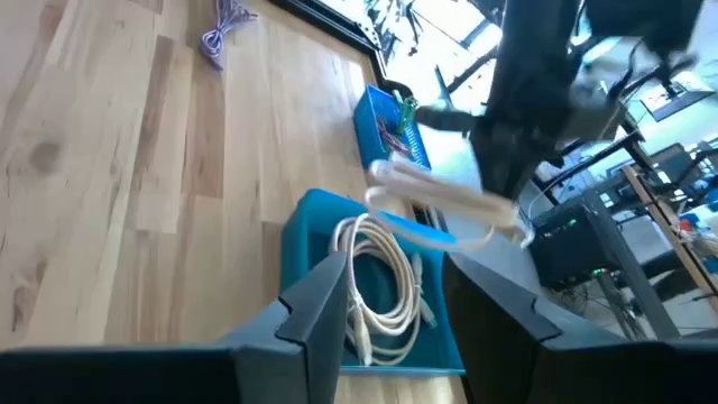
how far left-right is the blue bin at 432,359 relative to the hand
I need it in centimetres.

7.6 cm to the right, approximately.

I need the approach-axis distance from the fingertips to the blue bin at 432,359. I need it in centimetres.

27.3 cm.

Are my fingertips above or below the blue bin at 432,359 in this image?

In the image, the fingertips are above the blue bin at 432,359.

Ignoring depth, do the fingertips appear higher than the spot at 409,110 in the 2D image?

No.

